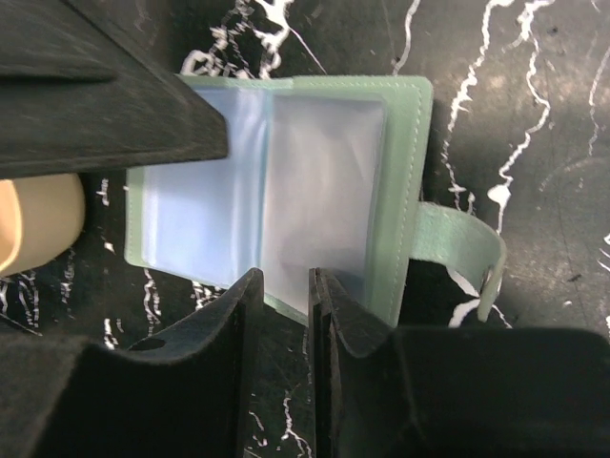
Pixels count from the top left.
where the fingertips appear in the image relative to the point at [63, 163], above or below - below
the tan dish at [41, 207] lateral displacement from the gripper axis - left by 13.5 centimetres
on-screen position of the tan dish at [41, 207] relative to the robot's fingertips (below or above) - above
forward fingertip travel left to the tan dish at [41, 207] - 6.0 centimetres
